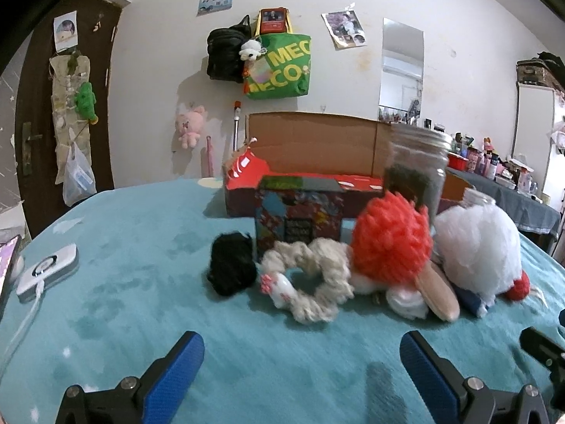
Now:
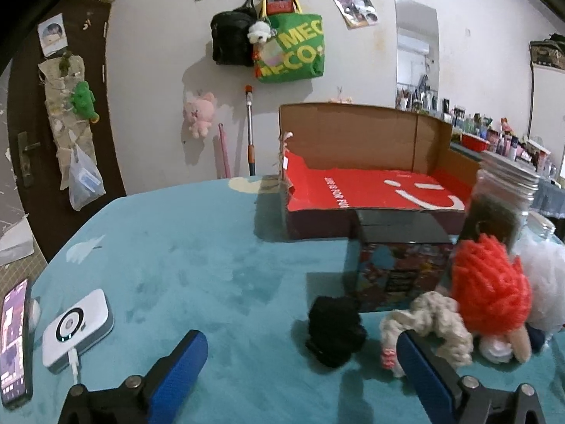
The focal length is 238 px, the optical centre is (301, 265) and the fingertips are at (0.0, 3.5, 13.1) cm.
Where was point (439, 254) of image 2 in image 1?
[330, 203]
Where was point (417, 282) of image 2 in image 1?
[316, 233]
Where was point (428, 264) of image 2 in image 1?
[321, 213]
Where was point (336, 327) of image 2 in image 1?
[223, 253]
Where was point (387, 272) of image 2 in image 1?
[282, 220]
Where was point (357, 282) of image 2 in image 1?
[258, 230]
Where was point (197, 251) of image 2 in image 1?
[154, 223]
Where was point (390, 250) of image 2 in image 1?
[280, 197]
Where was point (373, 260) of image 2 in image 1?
[266, 207]
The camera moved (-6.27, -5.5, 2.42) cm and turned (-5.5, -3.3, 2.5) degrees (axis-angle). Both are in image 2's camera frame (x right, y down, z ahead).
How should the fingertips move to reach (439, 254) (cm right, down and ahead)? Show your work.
Match in image 1: (330, 203)
Lens distortion: too large to triangulate
Estimated depth ≈ 13.9 cm
Right of the camera ≈ 9.2 cm
Down from the camera ≈ -0.7 cm
Offset = (right, down, depth) − fingertips = (9.2, -0.7, 13.9) − (0.0, 3.5, 13.1) = (9.2, -4.2, 0.8) cm
Would closing now pinch that exact spot? no
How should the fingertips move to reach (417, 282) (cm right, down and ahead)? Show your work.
Match in image 1: (316, 233)
Lens distortion: too large to triangulate
Estimated depth ≈ 15.6 cm
Right of the camera ≈ 8.4 cm
Down from the camera ≈ 1.3 cm
Offset = (right, down, depth) − fingertips = (8.4, 1.3, 15.6) − (0.0, 3.5, 13.1) = (8.4, -2.2, 2.5) cm
Would closing now pinch that exact spot? no
